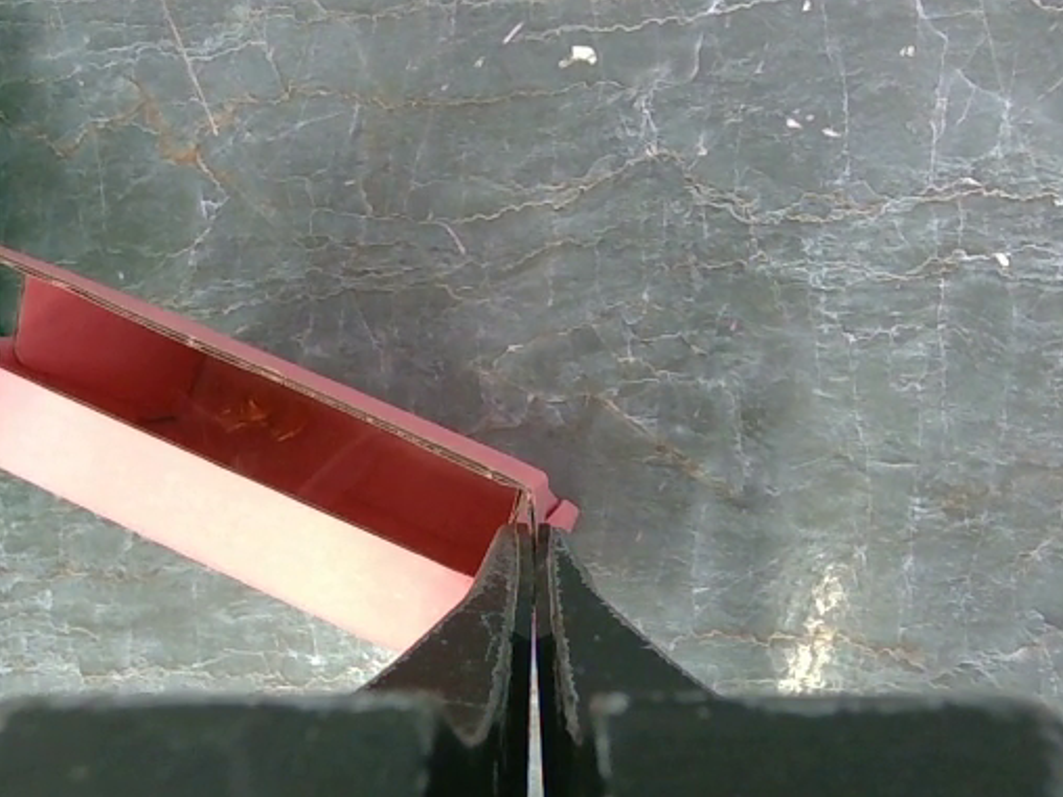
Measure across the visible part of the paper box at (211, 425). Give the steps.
Actual size: about 4.5 cm
Endpoints: (161, 542), (246, 345)
Size in pixels = sqrt((246 - 161)^2 + (542 - 345)^2) = 215 px
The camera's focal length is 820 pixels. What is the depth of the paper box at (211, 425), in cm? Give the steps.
Depth = focal length * actual size / size in pixels = 820 * 4.5 / 215 = 17.2 cm
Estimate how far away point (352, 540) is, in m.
0.159
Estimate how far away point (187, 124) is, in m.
0.269
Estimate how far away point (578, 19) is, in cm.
24.0
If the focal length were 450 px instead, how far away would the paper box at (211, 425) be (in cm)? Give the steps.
Depth = focal length * actual size / size in pixels = 450 * 4.5 / 215 = 9.4 cm
